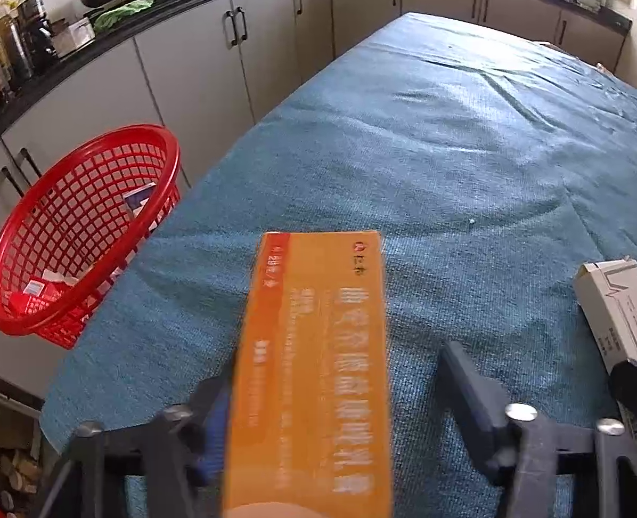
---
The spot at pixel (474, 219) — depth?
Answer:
Around 155 mm.
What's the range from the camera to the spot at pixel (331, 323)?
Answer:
Around 102 mm.
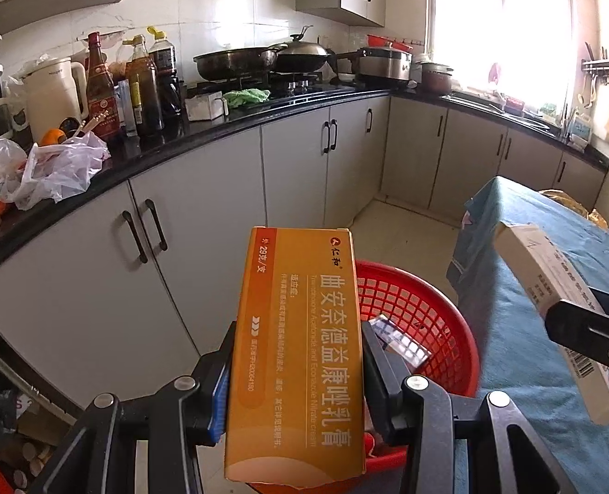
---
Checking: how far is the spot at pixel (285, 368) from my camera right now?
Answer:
Around 87 mm.
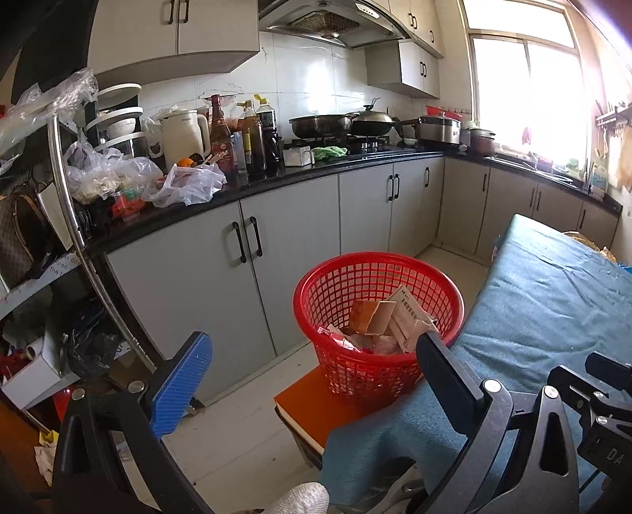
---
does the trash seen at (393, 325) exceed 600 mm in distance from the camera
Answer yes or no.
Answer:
No.
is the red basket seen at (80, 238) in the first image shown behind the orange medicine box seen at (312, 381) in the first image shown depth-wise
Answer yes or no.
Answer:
Yes.
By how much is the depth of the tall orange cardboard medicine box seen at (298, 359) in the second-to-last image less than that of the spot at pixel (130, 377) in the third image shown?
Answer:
587 mm.
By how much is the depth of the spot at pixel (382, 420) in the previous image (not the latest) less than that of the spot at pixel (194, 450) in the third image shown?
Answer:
561 mm.
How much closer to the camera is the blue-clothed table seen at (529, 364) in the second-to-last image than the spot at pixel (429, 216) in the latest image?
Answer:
1341 mm.
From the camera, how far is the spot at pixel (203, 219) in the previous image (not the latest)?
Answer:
Around 657 mm.
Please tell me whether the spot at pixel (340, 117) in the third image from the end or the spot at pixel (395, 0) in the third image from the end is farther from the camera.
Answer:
The spot at pixel (395, 0) in the third image from the end.
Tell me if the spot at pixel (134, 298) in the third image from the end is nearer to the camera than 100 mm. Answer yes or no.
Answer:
No.
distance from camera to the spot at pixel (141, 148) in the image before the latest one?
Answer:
Around 468 mm.
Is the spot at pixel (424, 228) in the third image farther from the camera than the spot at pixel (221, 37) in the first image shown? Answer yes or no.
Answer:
Yes.
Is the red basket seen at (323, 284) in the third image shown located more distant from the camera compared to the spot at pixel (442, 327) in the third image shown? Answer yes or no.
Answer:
Yes.
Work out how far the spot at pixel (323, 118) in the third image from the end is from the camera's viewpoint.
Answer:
Around 217 mm.
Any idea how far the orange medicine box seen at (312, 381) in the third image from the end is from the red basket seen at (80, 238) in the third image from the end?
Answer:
Around 325 mm.
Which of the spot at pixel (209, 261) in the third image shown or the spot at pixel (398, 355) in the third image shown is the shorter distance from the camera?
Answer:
The spot at pixel (398, 355) in the third image shown.
